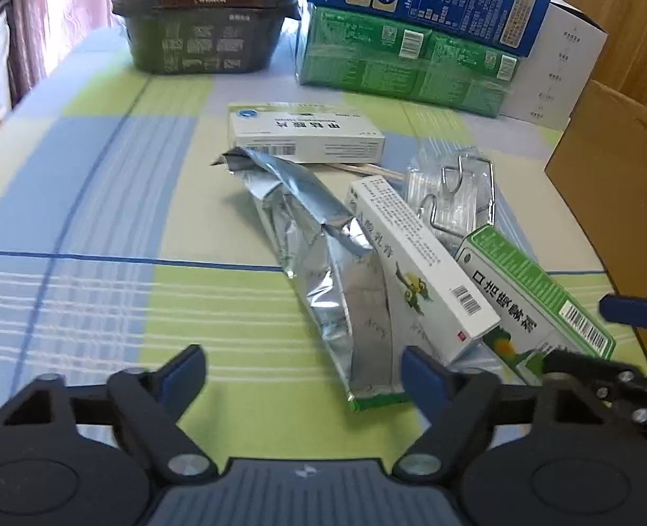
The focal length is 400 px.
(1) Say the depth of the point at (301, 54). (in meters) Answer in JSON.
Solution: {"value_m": 0.385}
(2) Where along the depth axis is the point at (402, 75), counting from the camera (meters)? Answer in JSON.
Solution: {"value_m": 0.402}
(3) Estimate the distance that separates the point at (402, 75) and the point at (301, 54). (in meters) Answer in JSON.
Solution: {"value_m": 0.115}
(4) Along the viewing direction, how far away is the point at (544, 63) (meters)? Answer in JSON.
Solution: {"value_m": 0.414}
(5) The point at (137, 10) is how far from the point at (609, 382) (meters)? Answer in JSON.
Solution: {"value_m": 0.458}
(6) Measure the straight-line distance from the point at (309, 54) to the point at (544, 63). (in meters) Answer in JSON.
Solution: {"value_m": 0.314}
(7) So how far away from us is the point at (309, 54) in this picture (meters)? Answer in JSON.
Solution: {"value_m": 0.375}
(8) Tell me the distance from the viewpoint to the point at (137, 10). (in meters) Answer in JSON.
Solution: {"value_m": 0.298}
